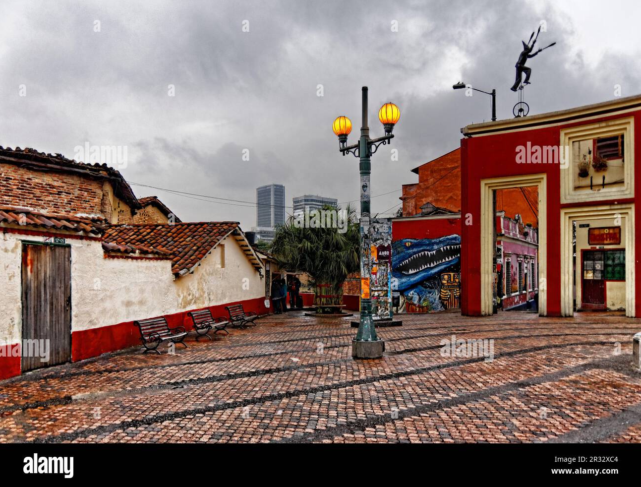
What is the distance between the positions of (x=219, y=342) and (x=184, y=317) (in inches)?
94.3

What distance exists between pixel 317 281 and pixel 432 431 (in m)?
16.0

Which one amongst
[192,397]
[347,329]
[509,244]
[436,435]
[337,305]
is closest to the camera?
[436,435]

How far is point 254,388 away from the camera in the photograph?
675 cm

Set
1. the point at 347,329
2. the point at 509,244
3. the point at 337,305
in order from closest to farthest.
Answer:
the point at 347,329, the point at 337,305, the point at 509,244

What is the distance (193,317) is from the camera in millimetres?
12230

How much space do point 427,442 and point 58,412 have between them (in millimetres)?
4875

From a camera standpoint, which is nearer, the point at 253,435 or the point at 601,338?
the point at 253,435

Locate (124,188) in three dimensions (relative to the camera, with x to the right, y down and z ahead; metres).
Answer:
(-8.76, -2.46, 18.52)

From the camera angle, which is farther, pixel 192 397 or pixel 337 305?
pixel 337 305

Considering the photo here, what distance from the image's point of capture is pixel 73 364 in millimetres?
8442

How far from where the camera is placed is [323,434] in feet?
16.0

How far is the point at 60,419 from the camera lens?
5.40 m

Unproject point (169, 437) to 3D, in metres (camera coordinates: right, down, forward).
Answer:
(-1.75, 2.25, 4.83)

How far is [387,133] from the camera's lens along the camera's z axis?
30.8ft

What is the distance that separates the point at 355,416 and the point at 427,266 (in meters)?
17.7

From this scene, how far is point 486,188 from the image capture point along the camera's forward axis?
1746 cm

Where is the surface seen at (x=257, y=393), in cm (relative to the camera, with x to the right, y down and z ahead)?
(-99, 234, 648)

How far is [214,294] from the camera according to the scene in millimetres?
15402

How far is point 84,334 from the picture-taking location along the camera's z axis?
8.96m

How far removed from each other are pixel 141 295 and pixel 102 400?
524 cm

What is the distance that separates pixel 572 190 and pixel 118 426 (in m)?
17.0

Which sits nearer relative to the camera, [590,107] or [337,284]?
[590,107]
